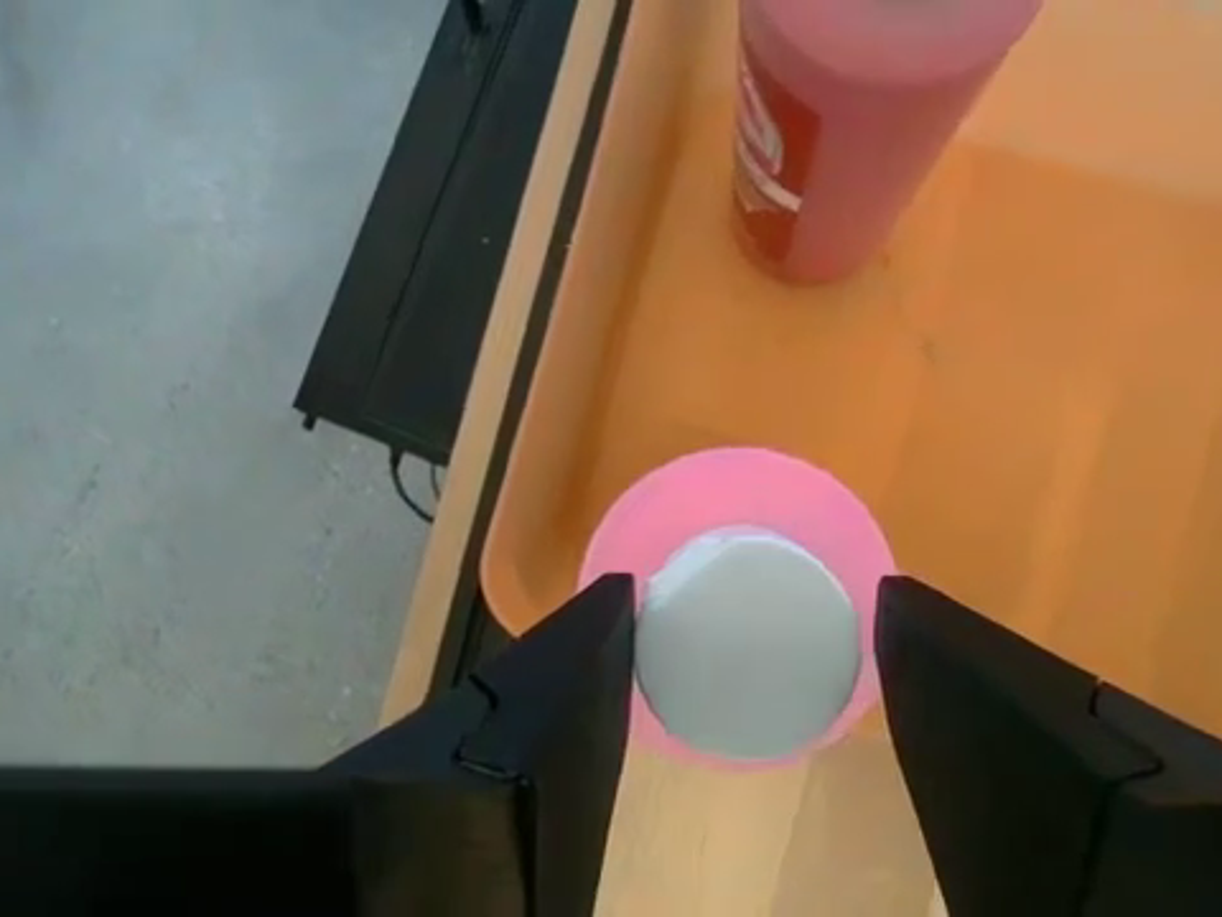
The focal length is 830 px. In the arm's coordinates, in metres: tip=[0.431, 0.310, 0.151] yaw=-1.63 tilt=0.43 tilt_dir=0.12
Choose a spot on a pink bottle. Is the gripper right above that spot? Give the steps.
Pink bottle: pixel (742, 635)
Spot straight below the gripper: (753, 610)
Offset right in the image ≈ -0.001 m
Offset up in the image ≈ -0.001 m
Image right, in the arm's axes = (cos(yaw), sin(yaw)) = (cos(-1.63), sin(-1.63)) = (-0.059, -0.998)
Image up, in the arm's axes = (-sin(yaw), cos(yaw)) = (0.998, -0.059)
Move = offset right × image right + offset up × image up = -0.001 × (-0.059, -0.998) + (-0.001) × (0.998, -0.059) = (-0.001, 0.001) m
Target = tip + move = (0.431, 0.310) + (-0.001, 0.001) = (0.430, 0.311) m
Length of the move = √((-0.001)² + 0.001²) = 0.001 m
Lined up (within 0.02 m)? 0.001 < 0.02, so yes
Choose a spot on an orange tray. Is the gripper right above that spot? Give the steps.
Orange tray: pixel (1179, 332)
Spot straight below the gripper: (753, 610)
Offset right in the image ≈ 0.133 m
Offset up in the image ≈ 0.070 m
Image right, in the arm's axes = (cos(yaw), sin(yaw)) = (cos(-1.63), sin(-1.63)) = (-0.059, -0.998)
Image up, in the arm's axes = (-sin(yaw), cos(yaw)) = (0.998, -0.059)
Move = offset right × image right + offset up × image up = 0.133 × (-0.059, -0.998) + 0.070 × (0.998, -0.059) = (0.062, -0.137) m
Target = tip + move = (0.431, 0.310) + (0.062, -0.137) = (0.493, 0.173) m
Length of the move = √(0.062² + (-0.137)²) = 0.150 m
Lined up (within 0.02 m)? 0.150 ≥ 0.02, so no
